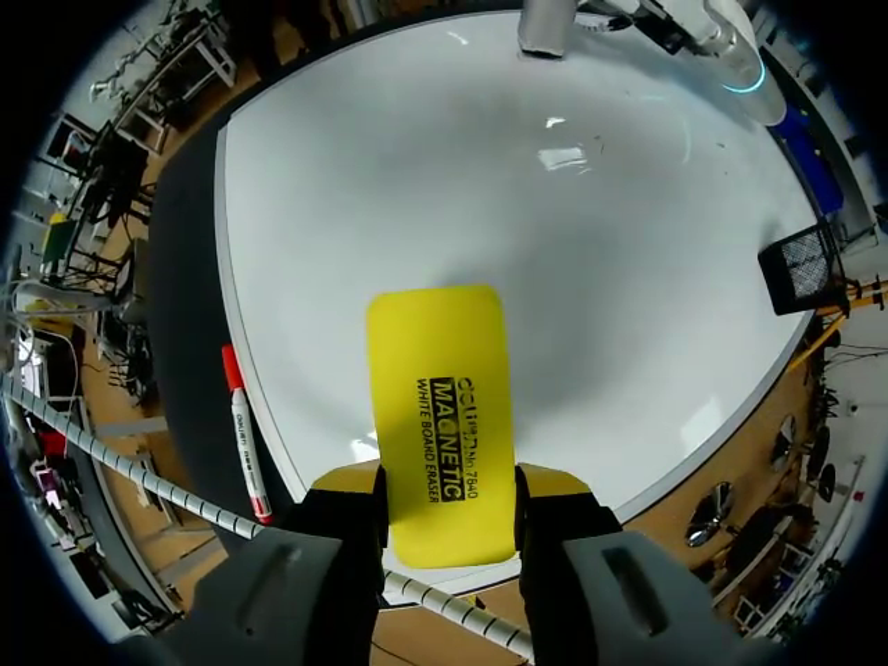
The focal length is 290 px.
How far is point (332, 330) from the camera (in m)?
0.186
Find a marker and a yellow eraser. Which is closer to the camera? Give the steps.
Marker: at (232, 373), depth ≈ 18.7 cm
Yellow eraser: at (436, 340), depth ≈ 10.0 cm
Depths: 10.0 < 18.7
Answer: yellow eraser
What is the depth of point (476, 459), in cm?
9.7
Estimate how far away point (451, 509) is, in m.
0.095
